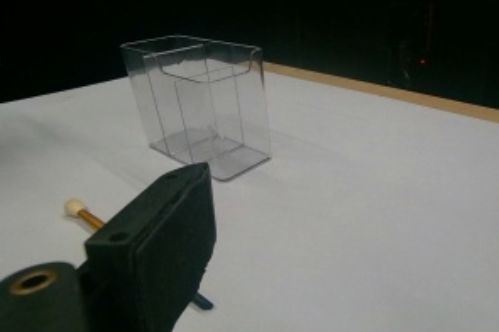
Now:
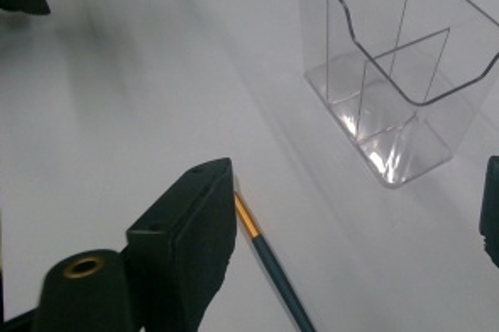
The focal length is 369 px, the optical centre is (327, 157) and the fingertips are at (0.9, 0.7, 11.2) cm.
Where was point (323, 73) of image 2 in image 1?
[163, 142]
